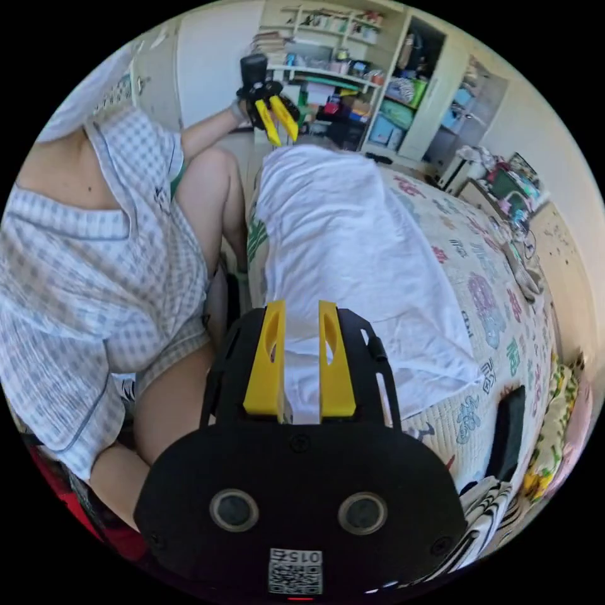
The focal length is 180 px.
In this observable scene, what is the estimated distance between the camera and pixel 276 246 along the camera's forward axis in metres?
0.331

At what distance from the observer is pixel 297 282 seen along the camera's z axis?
28.4cm

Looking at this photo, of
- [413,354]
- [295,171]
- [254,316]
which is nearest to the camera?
[254,316]

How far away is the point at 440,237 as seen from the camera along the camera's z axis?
0.365m

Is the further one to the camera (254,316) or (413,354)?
(413,354)

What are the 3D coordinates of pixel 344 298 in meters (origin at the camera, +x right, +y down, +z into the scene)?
(0.063, -0.011, 0.256)

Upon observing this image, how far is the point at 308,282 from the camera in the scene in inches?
10.90

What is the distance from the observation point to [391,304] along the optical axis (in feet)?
0.845

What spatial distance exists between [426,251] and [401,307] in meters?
0.191

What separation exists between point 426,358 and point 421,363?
0.049 ft

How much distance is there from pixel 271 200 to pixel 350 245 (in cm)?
22.2

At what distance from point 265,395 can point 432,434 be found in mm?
290

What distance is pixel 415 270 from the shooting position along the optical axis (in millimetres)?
298

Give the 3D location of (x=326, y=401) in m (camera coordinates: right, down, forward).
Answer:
(0.010, 0.036, 0.061)

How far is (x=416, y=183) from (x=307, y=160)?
18.53 inches

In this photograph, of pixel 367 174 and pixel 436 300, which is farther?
pixel 367 174

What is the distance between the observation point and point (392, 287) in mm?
271

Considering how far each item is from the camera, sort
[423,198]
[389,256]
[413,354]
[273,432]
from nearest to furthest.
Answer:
[273,432] → [413,354] → [389,256] → [423,198]

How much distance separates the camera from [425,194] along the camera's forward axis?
0.485 meters

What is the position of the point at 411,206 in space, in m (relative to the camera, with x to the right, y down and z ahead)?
(0.324, -0.291, 0.413)

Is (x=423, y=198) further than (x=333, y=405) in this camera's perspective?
Yes

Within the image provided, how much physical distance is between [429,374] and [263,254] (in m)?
0.380

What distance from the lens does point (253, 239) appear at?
16.22 inches
